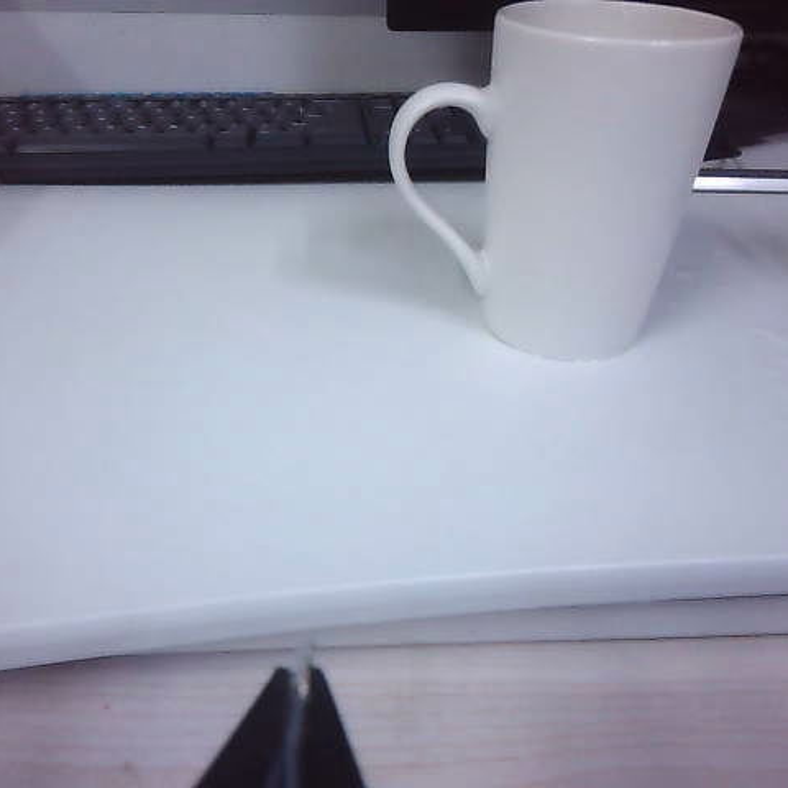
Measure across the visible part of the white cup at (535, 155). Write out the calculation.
True span: about 11.2 cm
Opposite edges: (399, 110), (687, 206)
Span in the image = sqrt((687 - 399)^2 + (206 - 110)^2) = 304 px
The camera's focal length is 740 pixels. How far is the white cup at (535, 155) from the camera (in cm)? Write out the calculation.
Distance = focal length * true span / span in the image = 740 * 11.2 / 304 = 27.3 cm
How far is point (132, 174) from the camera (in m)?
0.449
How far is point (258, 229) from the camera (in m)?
0.414
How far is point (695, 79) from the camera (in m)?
0.242
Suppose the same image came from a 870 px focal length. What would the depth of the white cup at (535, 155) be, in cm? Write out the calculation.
Distance = focal length * true span / span in the image = 870 * 11.2 / 304 = 32.1 cm
